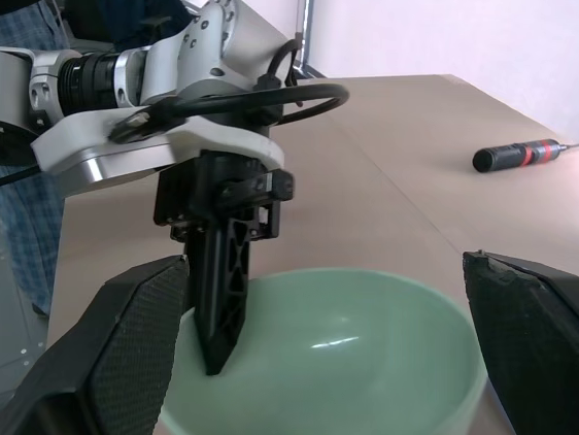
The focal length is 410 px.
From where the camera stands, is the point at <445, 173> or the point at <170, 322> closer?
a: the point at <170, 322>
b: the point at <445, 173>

a

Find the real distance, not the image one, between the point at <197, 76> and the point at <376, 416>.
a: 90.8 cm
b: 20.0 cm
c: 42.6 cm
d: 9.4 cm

b

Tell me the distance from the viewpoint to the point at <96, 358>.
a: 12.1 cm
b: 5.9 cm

b

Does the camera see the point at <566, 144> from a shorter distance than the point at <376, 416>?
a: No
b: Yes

a

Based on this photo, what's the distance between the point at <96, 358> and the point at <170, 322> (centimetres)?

3.0 cm

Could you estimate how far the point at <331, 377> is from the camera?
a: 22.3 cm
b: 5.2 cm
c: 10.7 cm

a

